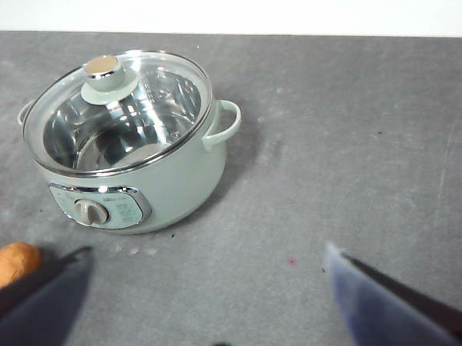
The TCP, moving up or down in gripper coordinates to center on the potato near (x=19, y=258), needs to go 16.3 cm down.
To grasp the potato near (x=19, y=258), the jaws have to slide left.
